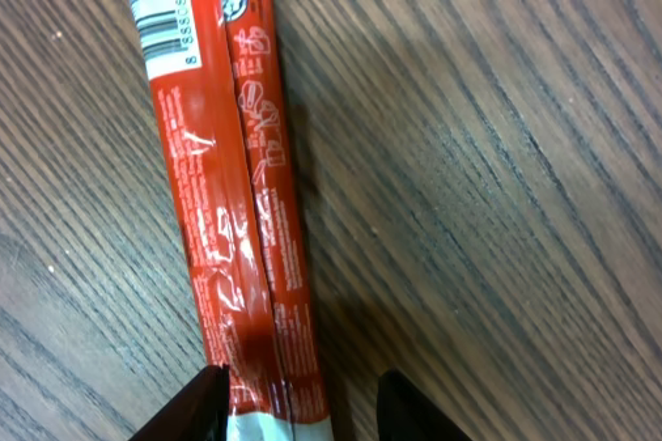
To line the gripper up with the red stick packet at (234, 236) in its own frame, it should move 1.5 cm to the left and 3.3 cm up.
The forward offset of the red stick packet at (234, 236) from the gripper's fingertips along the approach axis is 1.0 cm.
